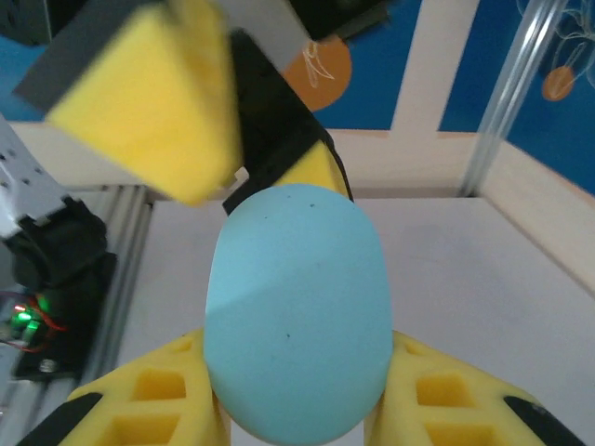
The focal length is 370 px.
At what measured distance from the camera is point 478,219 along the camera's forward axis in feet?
2.427

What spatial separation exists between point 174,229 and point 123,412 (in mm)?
587

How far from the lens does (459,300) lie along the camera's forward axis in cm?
54.5

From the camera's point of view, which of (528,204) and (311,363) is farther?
(528,204)

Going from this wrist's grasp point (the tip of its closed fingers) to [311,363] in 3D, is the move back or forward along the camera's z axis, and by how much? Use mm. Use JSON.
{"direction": "back", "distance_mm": 24}

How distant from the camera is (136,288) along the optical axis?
503 millimetres

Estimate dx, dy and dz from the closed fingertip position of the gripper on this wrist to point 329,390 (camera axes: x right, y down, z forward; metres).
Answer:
(0.005, -0.002, -0.025)

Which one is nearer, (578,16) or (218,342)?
(218,342)

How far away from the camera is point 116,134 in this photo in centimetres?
7.8

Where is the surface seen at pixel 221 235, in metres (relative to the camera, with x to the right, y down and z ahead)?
(-0.017, 0.003, 0.083)

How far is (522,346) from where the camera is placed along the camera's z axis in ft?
1.591

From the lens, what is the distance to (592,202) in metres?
0.593

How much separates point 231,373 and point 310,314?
0.019m

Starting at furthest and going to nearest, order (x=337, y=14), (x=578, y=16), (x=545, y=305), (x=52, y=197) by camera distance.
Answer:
(x=578, y=16)
(x=545, y=305)
(x=52, y=197)
(x=337, y=14)

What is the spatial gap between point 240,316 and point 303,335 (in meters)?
0.013

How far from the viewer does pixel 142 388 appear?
65mm

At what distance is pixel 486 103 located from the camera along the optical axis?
29.64 inches

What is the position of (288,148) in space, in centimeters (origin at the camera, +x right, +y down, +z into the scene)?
(-0.3, -3.4, 17.0)

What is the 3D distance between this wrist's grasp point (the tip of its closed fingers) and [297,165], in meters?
0.092

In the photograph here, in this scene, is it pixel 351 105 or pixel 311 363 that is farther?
pixel 351 105

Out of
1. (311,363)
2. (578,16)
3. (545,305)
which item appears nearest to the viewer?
(311,363)

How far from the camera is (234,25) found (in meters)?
0.151

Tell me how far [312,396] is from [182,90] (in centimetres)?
6.6

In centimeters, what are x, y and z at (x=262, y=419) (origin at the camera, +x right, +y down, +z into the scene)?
(-0.6, 3.7, 6.8)

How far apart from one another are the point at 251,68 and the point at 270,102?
0.018 metres

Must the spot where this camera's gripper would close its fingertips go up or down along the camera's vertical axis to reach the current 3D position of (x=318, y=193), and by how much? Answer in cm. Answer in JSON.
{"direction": "up", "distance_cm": 4.1}

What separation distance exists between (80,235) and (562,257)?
0.754 m
